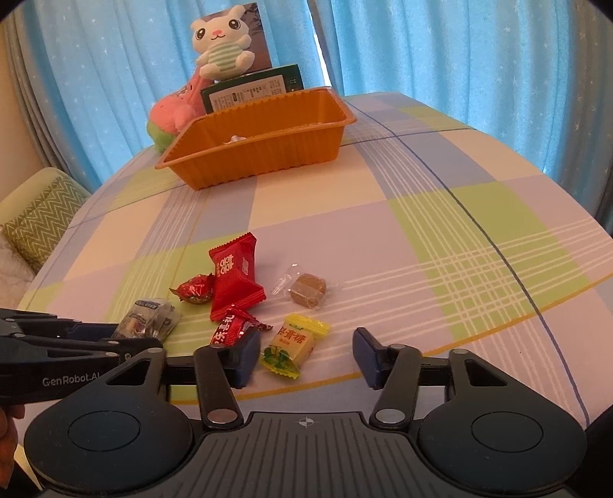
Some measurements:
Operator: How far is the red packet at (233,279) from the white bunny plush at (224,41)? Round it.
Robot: Close to 0.54m.
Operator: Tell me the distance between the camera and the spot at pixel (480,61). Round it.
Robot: About 0.58m.
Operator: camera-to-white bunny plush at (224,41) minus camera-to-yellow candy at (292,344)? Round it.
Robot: It's 0.27m farther away.
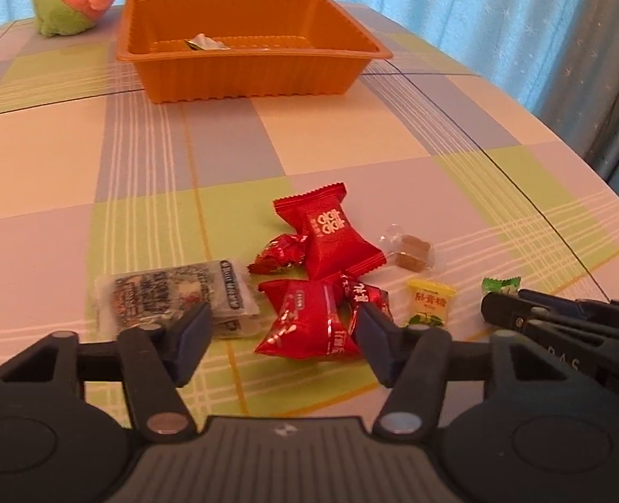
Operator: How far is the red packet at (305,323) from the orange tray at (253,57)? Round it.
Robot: Close to 0.26m.
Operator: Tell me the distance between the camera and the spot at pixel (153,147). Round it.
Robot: About 0.31m.
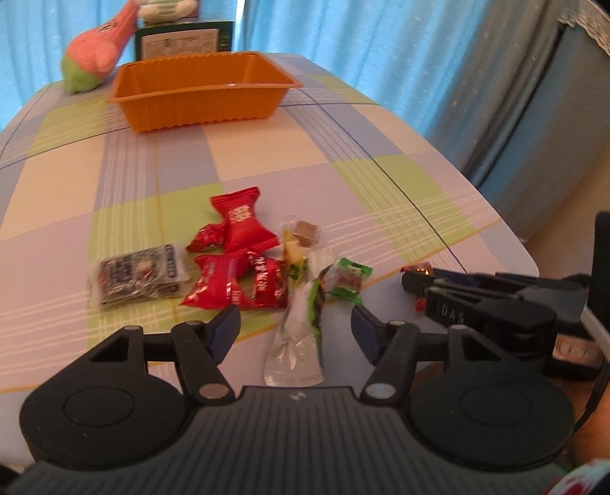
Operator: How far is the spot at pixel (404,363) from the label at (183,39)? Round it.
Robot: Close to 0.61m.
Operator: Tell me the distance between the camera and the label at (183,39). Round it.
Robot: About 0.42m.
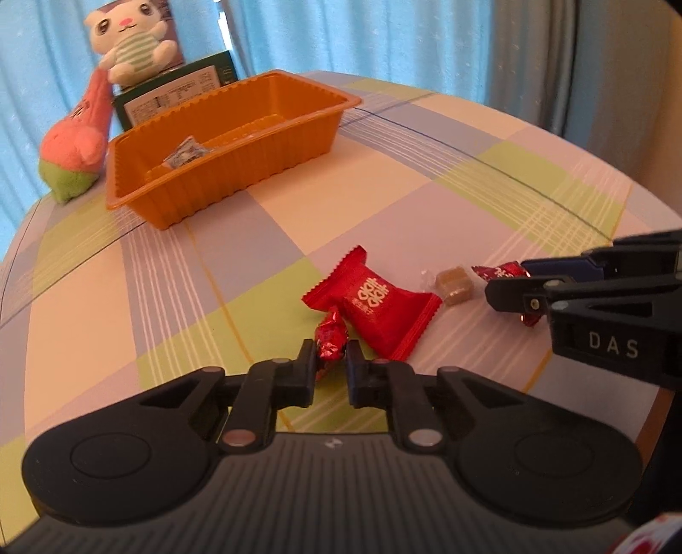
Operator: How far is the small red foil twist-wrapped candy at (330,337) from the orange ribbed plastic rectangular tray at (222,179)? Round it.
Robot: Close to 0.21m.
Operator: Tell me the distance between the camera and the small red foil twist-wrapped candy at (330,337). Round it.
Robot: About 0.16m.
